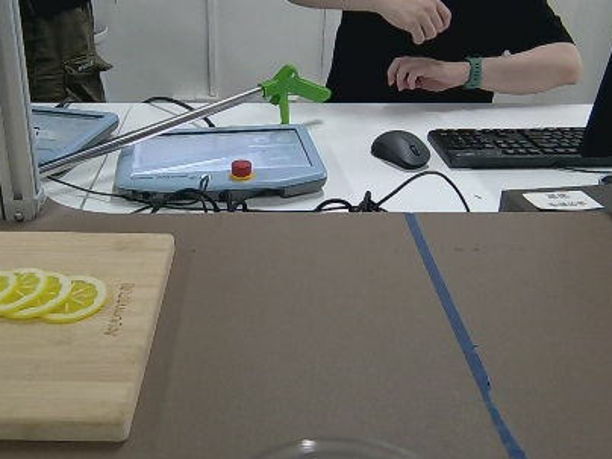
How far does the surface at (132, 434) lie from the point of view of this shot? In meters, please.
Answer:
0.441 meters.
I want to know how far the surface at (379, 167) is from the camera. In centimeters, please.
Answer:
109.6 centimeters.
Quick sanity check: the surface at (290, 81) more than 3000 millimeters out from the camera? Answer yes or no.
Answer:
No.
